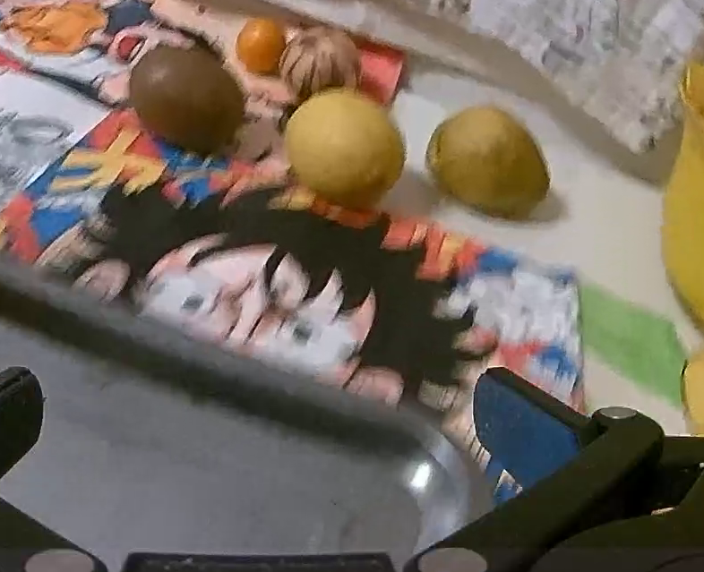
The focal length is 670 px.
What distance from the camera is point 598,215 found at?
398 millimetres

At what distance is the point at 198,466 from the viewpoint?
0.694 ft

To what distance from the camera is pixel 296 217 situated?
1.042ft

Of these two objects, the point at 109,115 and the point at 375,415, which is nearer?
the point at 375,415

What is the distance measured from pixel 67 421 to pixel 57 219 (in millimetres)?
108

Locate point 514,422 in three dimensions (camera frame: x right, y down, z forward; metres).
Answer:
(0.029, 0.024, 0.116)

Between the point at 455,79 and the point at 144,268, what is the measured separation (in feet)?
0.889

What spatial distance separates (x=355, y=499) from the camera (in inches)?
8.58

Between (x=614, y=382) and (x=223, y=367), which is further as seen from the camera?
(x=614, y=382)

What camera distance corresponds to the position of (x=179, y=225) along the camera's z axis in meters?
0.296

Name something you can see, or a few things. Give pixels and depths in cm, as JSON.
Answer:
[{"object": "oval yellow-green fruit", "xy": [490, 162], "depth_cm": 33.7}, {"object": "ribbed tan nut-like fruit", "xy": [320, 59], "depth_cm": 38.2}, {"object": "brown oval fruit", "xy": [185, 98], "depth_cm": 31.6}, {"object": "round yellow fruit", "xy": [345, 147], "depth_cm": 30.9}, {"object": "small orange citrus", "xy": [260, 41], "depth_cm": 40.5}]

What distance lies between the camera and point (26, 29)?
0.388 m

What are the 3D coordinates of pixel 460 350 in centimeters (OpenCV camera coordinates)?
(4.7, 2.8, 28.5)

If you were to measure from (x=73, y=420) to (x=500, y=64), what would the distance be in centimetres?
34.5

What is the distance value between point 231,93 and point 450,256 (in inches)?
5.38

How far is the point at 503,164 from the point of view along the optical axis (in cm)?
33.8

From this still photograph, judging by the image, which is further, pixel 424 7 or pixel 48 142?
pixel 424 7

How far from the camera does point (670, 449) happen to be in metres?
0.088
